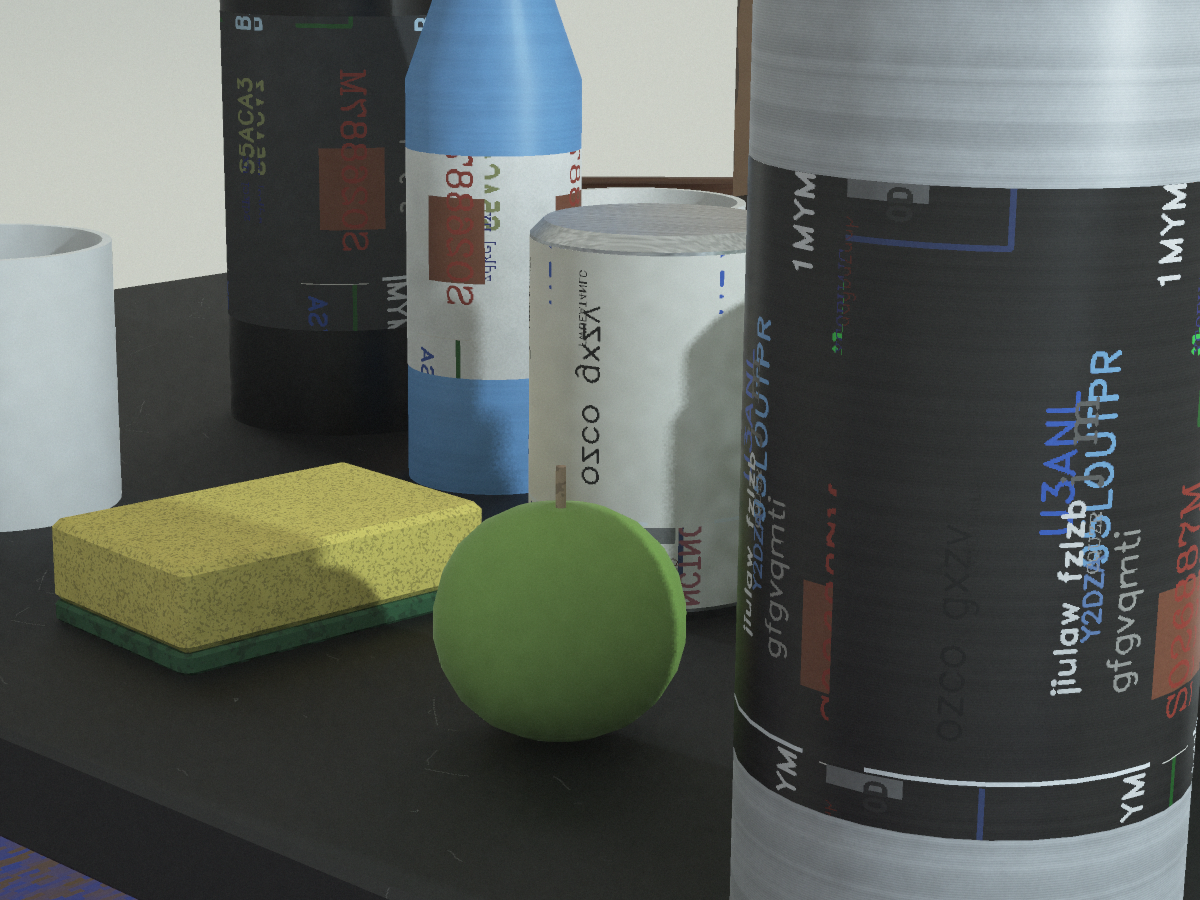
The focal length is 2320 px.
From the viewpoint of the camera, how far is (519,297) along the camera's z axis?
2.545 feet

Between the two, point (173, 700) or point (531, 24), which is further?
point (531, 24)

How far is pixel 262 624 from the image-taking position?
2.034ft

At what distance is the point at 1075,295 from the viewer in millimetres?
386

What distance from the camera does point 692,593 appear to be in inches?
25.65

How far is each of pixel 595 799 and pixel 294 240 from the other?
0.379 metres

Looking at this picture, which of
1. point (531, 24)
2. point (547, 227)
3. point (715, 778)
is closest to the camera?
point (715, 778)

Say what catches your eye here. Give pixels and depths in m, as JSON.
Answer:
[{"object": "sponge", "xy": [257, 564], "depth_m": 0.615}, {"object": "can", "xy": [644, 376], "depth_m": 0.635}]

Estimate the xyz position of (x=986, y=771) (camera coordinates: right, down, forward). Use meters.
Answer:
(0.068, 0.056, 0.406)

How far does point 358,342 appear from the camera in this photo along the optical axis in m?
0.864

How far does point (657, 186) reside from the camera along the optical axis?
2.322 m

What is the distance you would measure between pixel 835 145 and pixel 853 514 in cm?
6.4

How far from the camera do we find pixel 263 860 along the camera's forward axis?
507 mm

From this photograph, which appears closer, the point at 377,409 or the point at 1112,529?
the point at 1112,529

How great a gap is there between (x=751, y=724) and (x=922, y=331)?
0.088 meters

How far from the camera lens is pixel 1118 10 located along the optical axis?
37.6 centimetres

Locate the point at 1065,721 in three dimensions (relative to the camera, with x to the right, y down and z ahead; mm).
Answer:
(81, 47, 405)

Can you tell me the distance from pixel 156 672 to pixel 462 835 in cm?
13.6
